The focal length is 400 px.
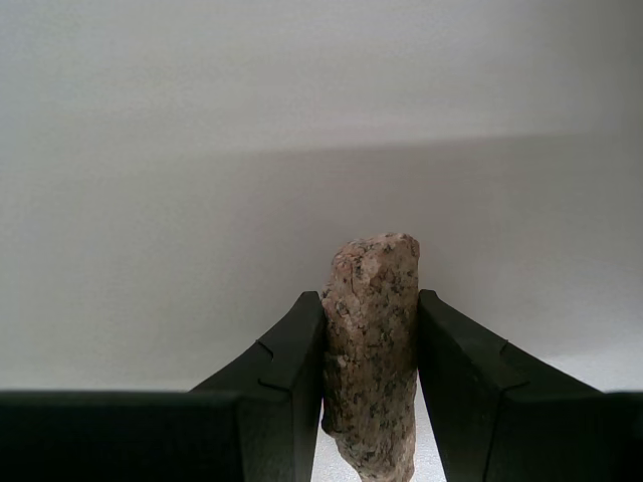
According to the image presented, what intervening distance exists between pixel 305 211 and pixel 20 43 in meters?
0.11

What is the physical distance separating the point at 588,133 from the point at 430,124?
2.16 inches

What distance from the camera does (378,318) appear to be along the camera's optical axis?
0.09 m

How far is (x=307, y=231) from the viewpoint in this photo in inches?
4.95

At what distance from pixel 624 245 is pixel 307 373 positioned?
12.1 centimetres

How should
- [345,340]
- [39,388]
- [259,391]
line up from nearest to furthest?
[259,391] < [345,340] < [39,388]

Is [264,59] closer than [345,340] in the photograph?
No

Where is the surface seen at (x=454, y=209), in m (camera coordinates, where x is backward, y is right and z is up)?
(-0.129, 0.041, 0.012)

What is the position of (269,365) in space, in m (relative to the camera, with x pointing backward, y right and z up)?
(-0.065, -0.010, -0.020)

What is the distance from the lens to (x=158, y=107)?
127mm

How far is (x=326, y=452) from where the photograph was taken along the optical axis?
0.12 m

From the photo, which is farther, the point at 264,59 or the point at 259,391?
the point at 264,59

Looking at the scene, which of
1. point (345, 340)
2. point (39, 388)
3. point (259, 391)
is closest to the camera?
point (259, 391)

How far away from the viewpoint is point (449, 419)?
0.251 feet

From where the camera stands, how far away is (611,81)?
0.13 meters

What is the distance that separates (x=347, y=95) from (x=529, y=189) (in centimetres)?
6.8

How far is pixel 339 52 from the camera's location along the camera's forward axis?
131mm

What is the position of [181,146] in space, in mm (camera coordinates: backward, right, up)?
(-126, -47, 32)

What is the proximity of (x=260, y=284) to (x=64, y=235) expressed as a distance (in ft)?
0.21

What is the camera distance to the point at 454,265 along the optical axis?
0.13m

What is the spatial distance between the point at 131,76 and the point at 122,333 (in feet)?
0.27

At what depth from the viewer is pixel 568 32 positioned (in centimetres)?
13.6
